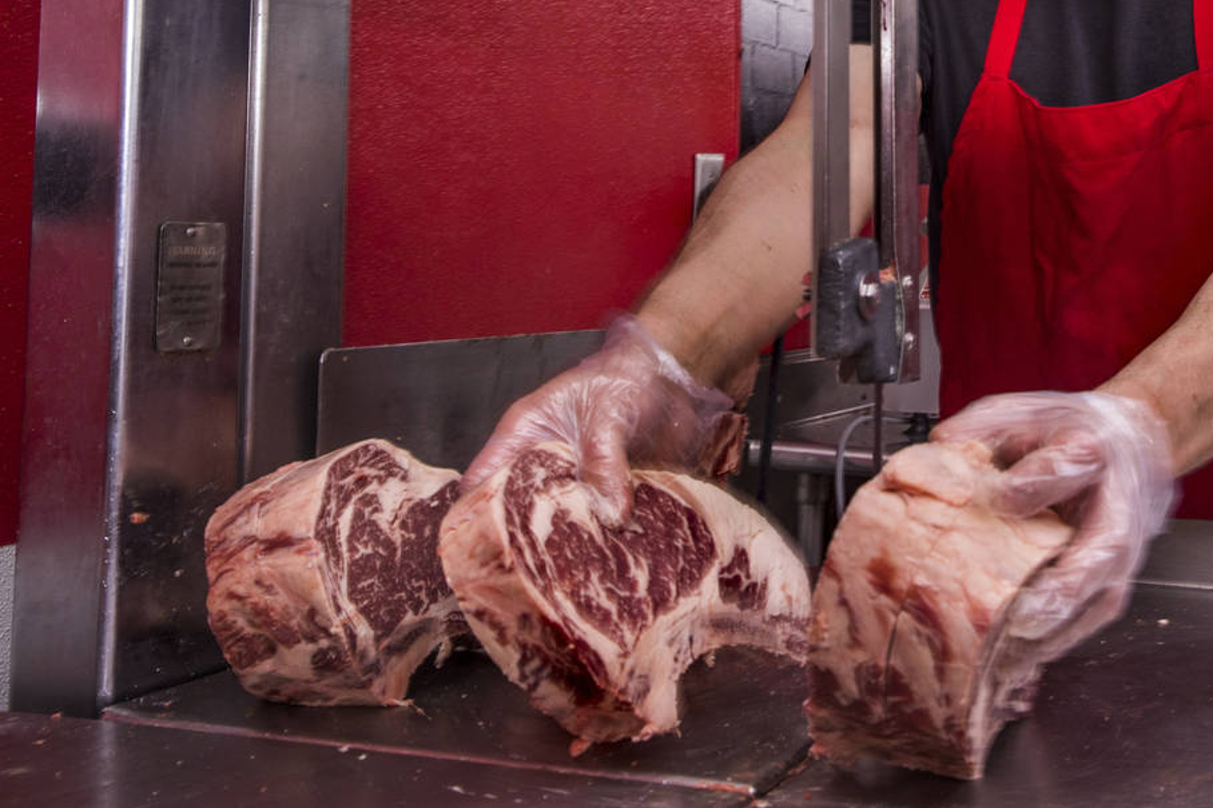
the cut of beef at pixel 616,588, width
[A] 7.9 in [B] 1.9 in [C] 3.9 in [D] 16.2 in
[A] 7.9 in
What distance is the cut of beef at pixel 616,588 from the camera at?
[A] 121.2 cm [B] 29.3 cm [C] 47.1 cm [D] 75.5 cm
[A] 121.2 cm
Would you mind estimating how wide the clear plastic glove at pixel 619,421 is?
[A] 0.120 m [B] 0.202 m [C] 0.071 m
[A] 0.120 m
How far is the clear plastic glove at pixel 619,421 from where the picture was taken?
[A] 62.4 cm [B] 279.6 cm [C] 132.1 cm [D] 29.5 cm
[C] 132.1 cm
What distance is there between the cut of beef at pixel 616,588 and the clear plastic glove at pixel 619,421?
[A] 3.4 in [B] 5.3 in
[B] 5.3 in
